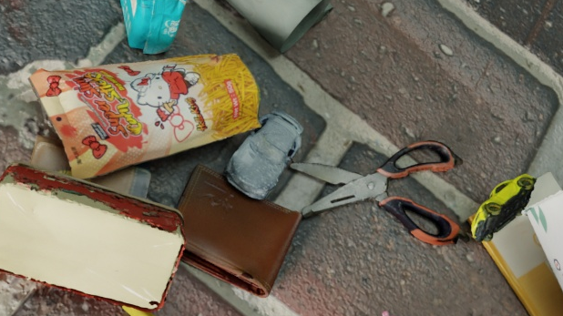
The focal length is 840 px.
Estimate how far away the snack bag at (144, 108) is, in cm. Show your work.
Opposite edges: (47, 119), (259, 99)
Actual size ≈ 20.9 cm
Size in the image = sqrt((259 - 47)^2 + (119 - 99)^2) = 213 px
Depth = focal length * actual size / size in the image = 840 * 20.9 / 213 = 82.4 cm
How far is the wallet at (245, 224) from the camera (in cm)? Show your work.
Opposite edges: (178, 204), (285, 256)
Actual size ≈ 11.9 cm
Size in the image = sqrt((285 - 178)^2 + (256 - 204)^2) = 119 px
Depth = focal length * actual size / size in the image = 840 * 11.9 / 119 = 84.0 cm
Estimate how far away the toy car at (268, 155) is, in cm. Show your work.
Opposite edges: (289, 115), (239, 191)
Actual size ≈ 9.4 cm
Size in the image = sqrt((289 - 239)^2 + (191 - 115)^2) = 91 px
Depth = focal length * actual size / size in the image = 840 * 9.4 / 91 = 86.8 cm
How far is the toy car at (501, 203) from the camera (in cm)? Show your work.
Opposite edges: (471, 235), (534, 177)
Actual size ≈ 9.5 cm
Size in the image = sqrt((534 - 471)^2 + (235 - 177)^2) = 86 px
Depth = focal length * actual size / size in the image = 840 * 9.5 / 86 = 92.8 cm
